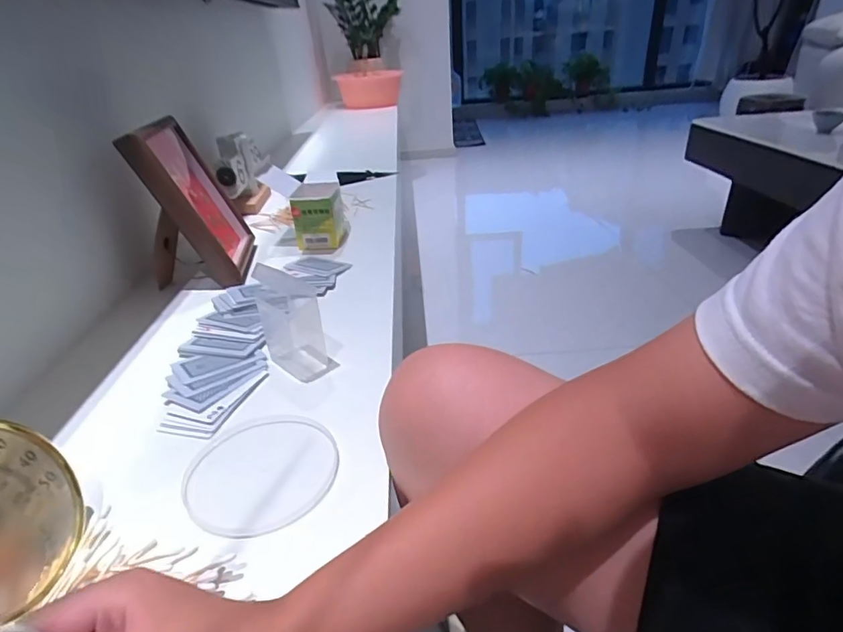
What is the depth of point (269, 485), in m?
0.391
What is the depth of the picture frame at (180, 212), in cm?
70.4
